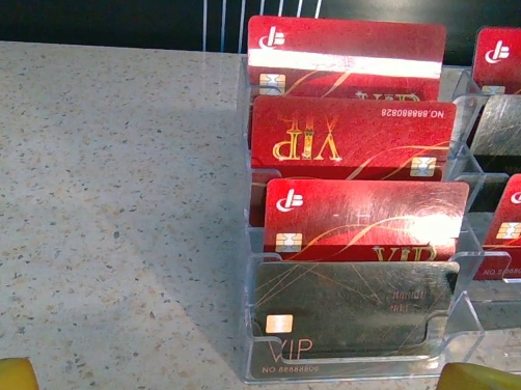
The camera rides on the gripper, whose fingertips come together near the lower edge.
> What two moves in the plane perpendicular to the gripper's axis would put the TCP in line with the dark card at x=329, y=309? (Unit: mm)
39mm right, 31mm down
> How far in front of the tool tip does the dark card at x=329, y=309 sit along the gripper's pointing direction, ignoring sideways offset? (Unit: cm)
6.9cm
